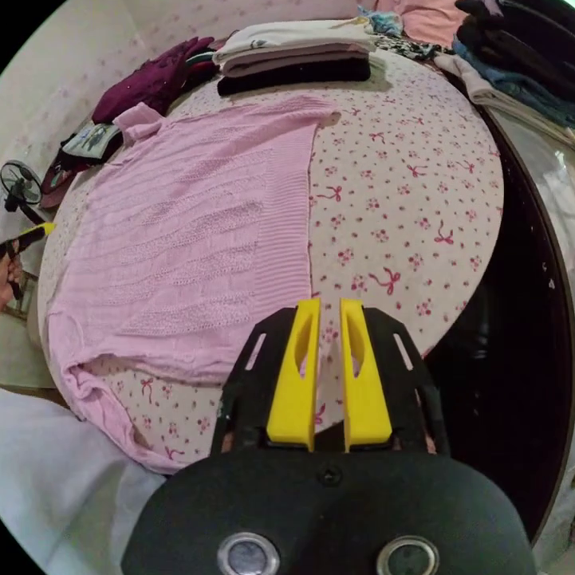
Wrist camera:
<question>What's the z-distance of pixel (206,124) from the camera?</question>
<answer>Looks like 41.9 centimetres.</answer>
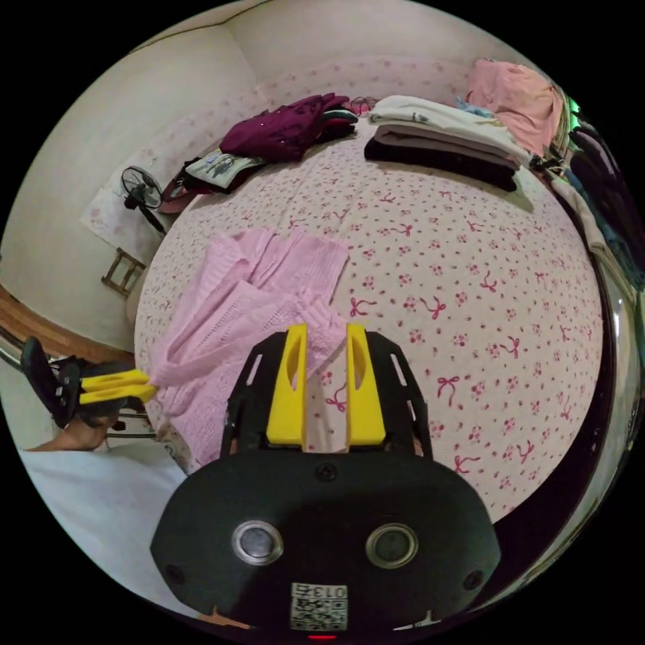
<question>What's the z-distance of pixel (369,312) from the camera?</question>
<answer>Looks like 22.0 centimetres.</answer>
